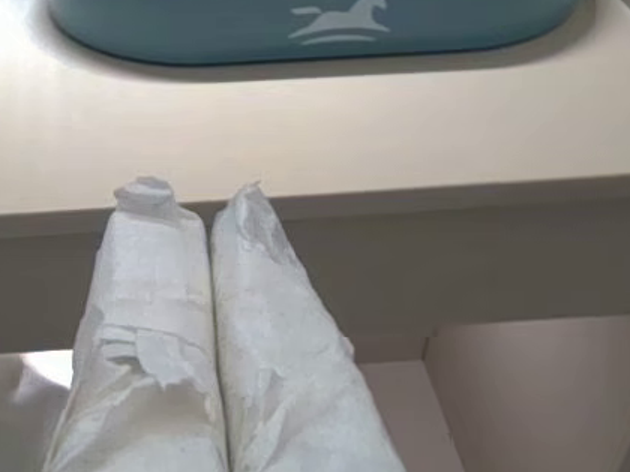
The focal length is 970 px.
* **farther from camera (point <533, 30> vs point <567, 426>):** Point <567, 426>
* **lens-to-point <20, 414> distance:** 707 mm
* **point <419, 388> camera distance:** 1085 mm
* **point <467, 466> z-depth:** 980 mm
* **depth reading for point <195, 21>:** 560 mm
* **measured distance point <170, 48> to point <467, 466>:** 577 mm
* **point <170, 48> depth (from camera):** 569 mm
